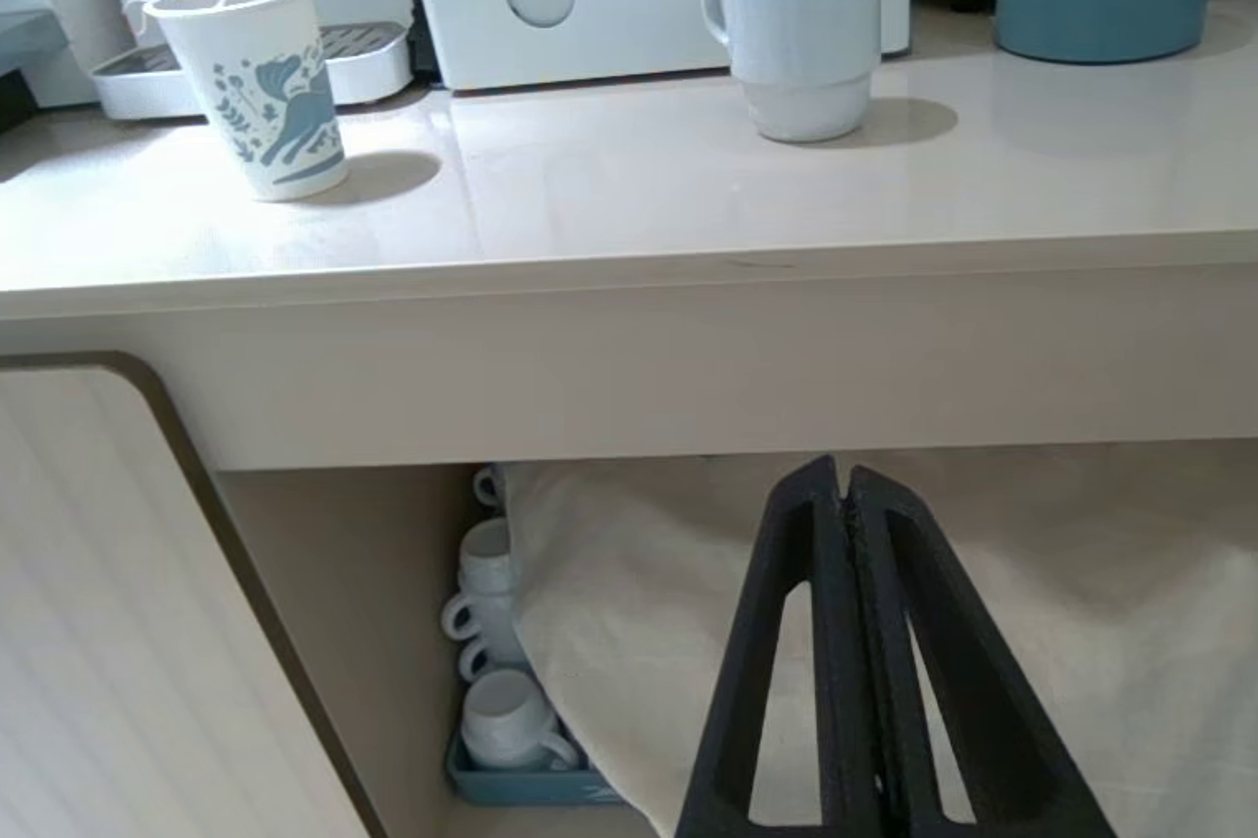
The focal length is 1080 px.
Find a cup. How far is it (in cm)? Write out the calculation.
Location: (789, 0)
Edge pixels: (727, 48), (878, 43)
Size in the image = sqrt((878 - 727)^2 + (48 - 43)^2) = 151 px
Physical size ≈ 7.1 cm
Distance = focal length * physical size / size in the image = 1080 * 7.1 / 151 = 50.8 cm
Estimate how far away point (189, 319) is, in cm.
48.1
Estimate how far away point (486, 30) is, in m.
0.62
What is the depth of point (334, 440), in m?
0.52
